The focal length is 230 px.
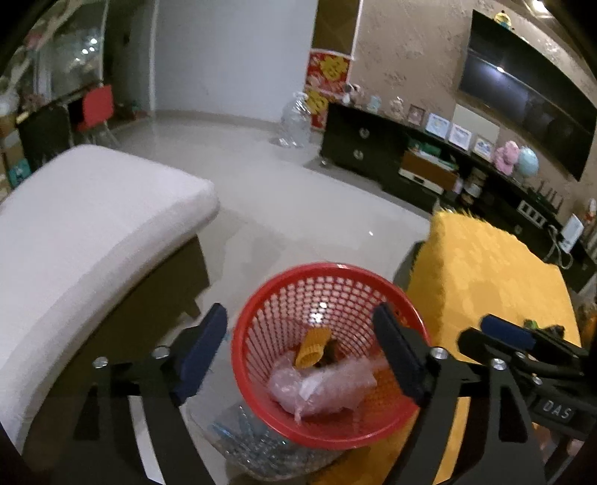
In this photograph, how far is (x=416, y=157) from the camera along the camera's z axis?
3.702 ft

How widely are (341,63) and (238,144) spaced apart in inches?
39.40

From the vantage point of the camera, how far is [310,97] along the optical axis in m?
1.53

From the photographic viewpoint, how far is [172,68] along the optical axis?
188.6 cm

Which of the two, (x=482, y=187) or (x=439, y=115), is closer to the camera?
(x=482, y=187)

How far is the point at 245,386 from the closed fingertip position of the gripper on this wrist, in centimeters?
10.1

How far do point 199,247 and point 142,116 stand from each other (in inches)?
138.37

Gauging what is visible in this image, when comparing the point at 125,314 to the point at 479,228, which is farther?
the point at 479,228

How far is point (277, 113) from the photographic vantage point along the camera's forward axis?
180.1 cm

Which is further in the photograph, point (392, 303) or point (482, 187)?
point (482, 187)

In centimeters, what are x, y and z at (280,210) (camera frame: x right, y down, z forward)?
(-8.2, -16.9, 103.6)

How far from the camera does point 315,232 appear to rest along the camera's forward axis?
953mm

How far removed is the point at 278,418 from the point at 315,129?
1.90 metres

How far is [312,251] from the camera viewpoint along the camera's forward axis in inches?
34.37

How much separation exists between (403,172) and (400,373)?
1.38 meters

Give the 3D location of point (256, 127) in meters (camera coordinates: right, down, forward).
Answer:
(-0.396, -1.126, 1.927)

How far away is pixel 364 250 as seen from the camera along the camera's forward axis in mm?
914

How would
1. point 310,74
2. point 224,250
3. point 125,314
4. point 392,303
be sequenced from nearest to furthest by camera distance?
point 392,303
point 125,314
point 224,250
point 310,74

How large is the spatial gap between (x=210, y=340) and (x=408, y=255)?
0.68 metres

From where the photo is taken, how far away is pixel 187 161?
1347 millimetres

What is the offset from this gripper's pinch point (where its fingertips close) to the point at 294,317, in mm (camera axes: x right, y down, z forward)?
(-5, 63, 186)

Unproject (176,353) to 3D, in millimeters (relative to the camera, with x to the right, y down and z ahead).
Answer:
(-47, 40, 72)

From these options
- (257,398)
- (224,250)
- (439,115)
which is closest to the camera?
(257,398)

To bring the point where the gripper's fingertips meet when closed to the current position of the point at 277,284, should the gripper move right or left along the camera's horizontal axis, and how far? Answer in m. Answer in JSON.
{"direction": "left", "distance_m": 0.024}

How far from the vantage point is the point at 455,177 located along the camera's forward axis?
1070 millimetres

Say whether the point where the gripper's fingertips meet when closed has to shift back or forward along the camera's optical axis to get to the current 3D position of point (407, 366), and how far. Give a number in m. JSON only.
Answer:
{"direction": "back", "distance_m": 0.061}

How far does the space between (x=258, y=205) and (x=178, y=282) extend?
68.9 centimetres
